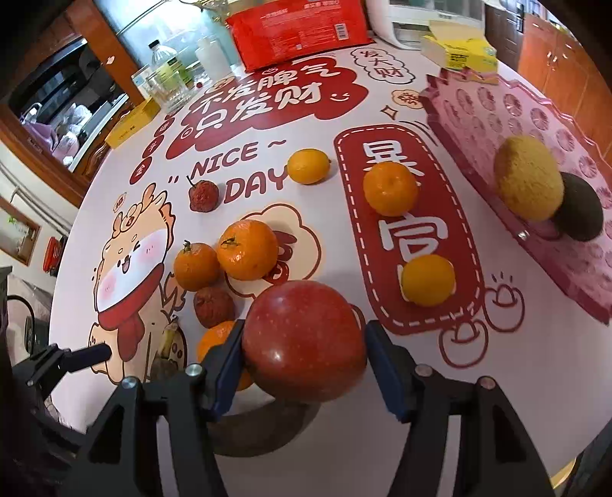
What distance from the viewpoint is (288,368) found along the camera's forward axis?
0.084 metres

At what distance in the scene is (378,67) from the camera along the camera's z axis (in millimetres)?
276

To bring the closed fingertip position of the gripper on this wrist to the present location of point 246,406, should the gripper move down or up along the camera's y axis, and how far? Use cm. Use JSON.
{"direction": "down", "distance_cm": 6.6}

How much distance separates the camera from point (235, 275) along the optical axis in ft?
0.514

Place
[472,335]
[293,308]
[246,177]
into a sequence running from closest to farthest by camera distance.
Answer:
[293,308], [472,335], [246,177]

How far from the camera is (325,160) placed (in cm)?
18.2

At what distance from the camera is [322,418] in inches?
5.05

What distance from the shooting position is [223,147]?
0.848 feet

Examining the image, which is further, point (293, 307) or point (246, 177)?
point (246, 177)

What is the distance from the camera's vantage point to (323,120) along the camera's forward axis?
23.6 centimetres

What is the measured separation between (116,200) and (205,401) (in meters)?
0.418

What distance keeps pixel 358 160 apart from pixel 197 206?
0.159 meters

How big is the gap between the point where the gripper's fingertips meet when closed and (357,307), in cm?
4.0

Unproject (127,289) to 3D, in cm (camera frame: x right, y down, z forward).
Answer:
(-20.7, 3.1, 21.1)

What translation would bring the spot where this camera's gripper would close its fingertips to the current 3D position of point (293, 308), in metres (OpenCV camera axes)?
(-0.007, -0.018, -0.034)

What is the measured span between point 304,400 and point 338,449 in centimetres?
7.1

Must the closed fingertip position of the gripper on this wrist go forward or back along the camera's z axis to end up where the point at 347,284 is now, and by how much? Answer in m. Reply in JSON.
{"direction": "forward", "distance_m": 0.030}

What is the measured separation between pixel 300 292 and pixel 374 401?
0.090 meters

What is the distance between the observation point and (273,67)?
14.02 inches

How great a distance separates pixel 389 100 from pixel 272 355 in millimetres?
306

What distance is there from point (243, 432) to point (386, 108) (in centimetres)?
33.8

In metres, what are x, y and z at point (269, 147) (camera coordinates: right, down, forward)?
(-0.042, -0.128, 0.235)

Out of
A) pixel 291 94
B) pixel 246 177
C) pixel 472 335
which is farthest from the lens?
pixel 291 94

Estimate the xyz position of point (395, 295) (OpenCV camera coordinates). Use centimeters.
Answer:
(6.0, 2.2, 14.8)

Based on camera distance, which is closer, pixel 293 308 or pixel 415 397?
pixel 415 397

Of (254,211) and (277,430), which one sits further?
(254,211)

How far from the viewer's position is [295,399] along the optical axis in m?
0.090
